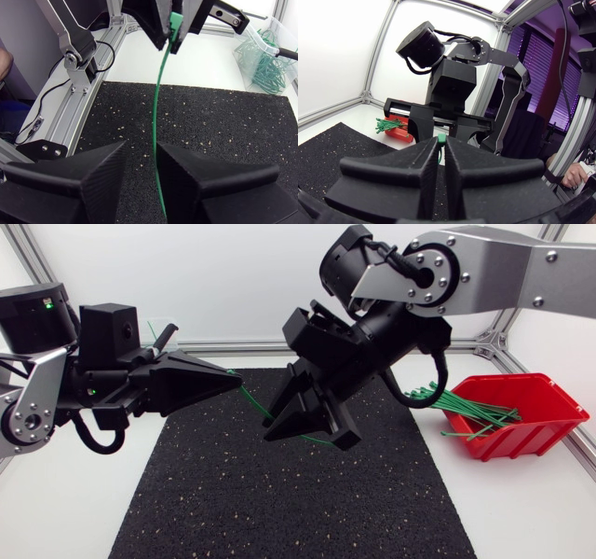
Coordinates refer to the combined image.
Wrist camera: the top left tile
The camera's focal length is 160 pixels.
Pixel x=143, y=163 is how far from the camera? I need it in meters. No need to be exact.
The estimated depth of pixel x=143, y=163 from the camera is 0.32 meters.

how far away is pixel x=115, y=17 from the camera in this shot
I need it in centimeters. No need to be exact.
Pixel x=115, y=17 is at a depth of 61 centimeters.

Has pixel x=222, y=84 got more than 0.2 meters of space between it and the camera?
Yep.

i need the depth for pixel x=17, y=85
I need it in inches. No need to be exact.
The estimated depth of pixel x=17, y=85 from the camera is 46 inches.

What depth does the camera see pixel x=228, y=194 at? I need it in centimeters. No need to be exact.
The distance between the lens and pixel x=228, y=194 is 4 centimeters.

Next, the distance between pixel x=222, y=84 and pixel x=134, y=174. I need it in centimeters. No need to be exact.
The distance separating pixel x=222, y=84 and pixel x=134, y=174 is roughly 35 centimeters.

